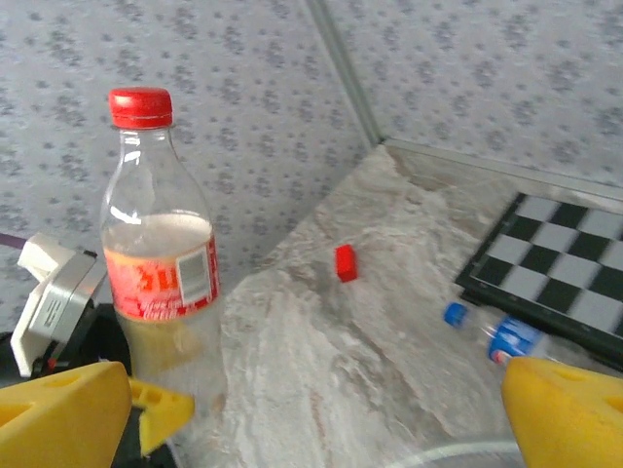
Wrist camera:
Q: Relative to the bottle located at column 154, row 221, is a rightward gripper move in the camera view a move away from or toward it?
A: away from
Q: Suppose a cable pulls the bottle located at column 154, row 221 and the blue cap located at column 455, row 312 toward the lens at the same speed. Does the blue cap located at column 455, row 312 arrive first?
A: no
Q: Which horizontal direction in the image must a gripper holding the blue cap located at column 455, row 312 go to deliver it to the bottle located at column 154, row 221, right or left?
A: left
